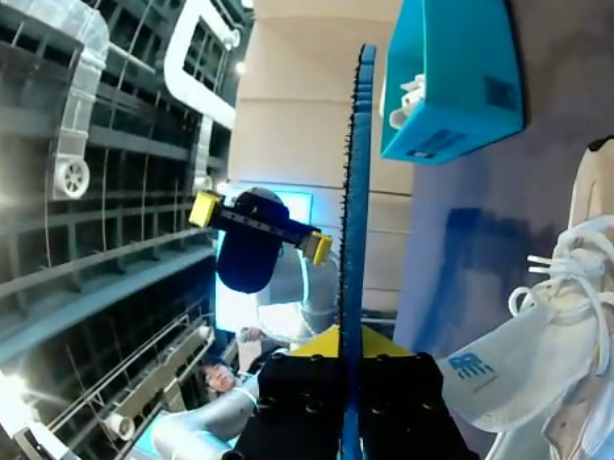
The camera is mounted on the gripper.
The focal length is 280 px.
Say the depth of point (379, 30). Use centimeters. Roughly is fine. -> 176
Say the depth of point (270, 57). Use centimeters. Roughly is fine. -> 189
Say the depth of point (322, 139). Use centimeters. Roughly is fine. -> 194
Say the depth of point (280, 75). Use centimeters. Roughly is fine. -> 191
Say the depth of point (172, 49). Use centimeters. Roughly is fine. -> 350
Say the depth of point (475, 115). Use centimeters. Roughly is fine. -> 26
